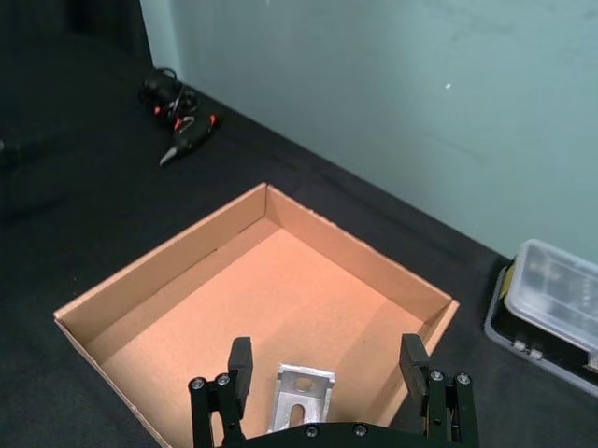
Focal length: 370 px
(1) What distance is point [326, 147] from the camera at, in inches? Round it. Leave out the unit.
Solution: 32
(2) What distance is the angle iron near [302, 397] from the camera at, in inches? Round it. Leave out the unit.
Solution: 10
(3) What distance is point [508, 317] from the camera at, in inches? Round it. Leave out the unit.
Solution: 11
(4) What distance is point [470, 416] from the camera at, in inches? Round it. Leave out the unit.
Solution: 5
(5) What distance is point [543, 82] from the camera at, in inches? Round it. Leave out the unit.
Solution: 20
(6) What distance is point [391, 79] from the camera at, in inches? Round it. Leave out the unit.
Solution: 25
